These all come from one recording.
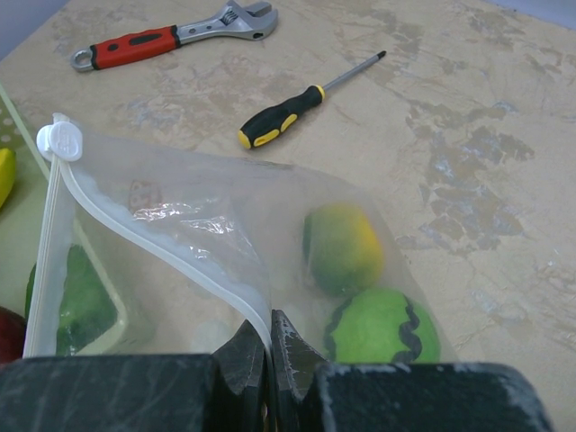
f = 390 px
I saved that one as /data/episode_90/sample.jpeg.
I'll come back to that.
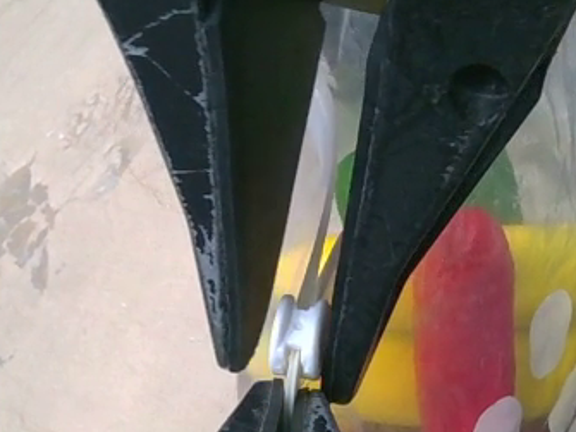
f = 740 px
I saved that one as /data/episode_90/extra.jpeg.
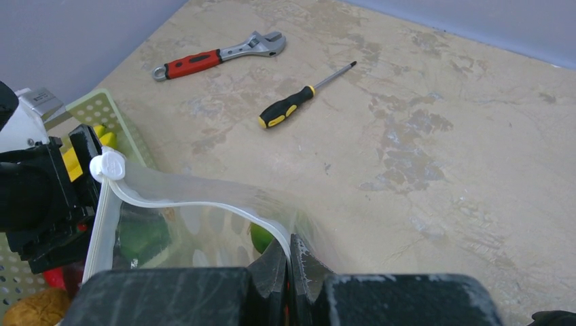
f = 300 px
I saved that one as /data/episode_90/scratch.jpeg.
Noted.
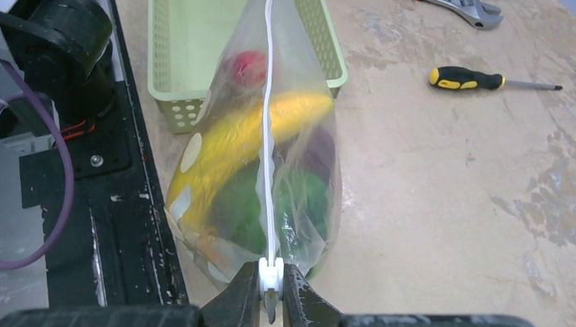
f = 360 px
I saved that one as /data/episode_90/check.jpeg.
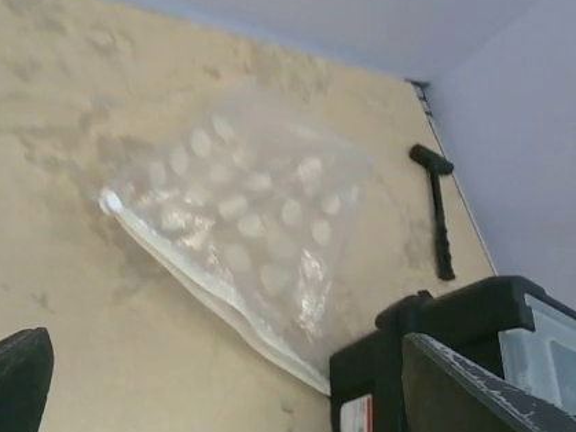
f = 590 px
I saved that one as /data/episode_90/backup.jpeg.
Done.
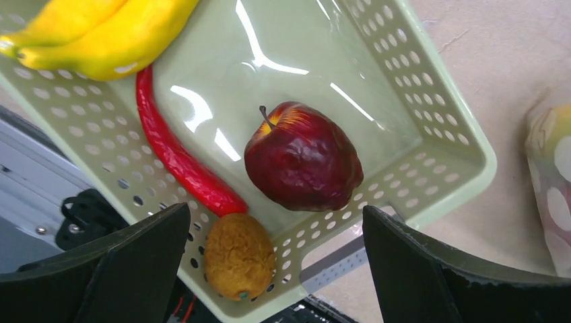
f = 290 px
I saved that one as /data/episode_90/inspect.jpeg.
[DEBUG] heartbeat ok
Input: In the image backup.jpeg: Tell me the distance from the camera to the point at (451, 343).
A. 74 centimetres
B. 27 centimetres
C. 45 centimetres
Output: C
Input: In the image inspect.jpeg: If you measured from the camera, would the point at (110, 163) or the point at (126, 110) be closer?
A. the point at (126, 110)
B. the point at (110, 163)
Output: B
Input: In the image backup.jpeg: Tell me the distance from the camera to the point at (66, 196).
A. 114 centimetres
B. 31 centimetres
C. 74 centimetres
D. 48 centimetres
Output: D
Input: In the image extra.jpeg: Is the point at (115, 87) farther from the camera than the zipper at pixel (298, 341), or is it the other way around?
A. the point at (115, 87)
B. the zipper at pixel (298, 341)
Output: A
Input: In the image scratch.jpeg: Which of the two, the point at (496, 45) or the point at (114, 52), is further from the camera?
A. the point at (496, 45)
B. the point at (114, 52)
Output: B
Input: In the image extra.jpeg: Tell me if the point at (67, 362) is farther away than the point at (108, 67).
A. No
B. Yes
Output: A
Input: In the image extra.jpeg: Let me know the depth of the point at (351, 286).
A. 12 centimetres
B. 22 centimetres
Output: A
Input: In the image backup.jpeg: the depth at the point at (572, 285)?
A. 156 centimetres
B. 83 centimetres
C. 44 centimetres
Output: B
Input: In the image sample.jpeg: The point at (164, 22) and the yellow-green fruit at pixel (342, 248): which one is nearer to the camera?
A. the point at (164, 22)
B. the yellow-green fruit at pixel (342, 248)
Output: B
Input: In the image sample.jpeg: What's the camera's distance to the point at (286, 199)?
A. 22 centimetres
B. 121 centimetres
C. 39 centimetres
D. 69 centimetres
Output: C
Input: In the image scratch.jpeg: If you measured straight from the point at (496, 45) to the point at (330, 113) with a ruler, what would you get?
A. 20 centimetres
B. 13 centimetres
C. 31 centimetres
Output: C
